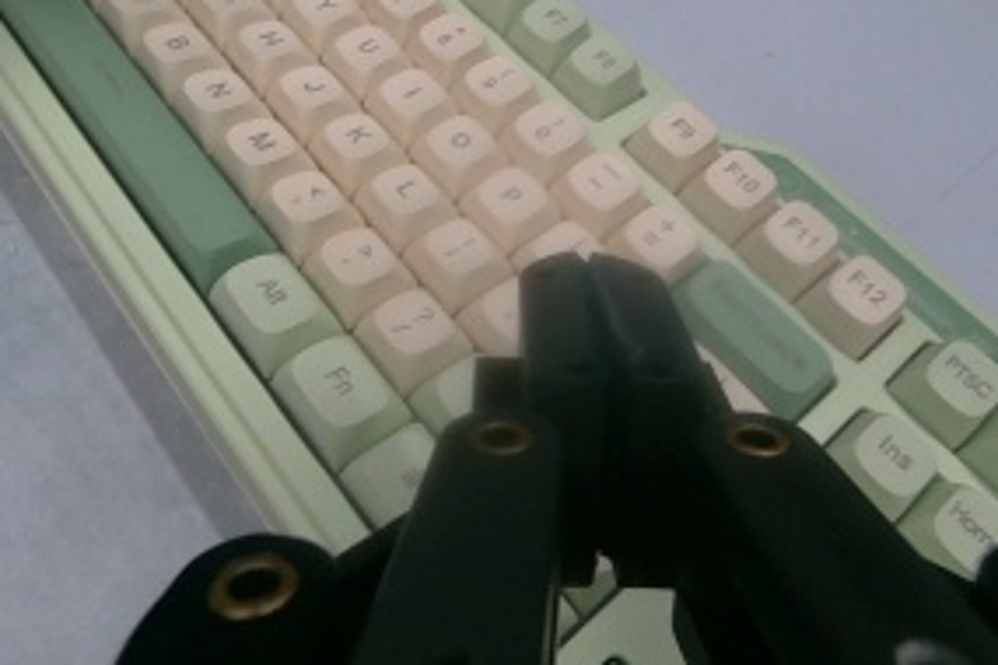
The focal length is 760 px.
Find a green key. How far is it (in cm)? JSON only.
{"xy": [751, 337], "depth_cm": 15.8}
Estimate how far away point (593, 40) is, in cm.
19.7
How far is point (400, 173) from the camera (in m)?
0.17
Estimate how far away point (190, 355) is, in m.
0.15
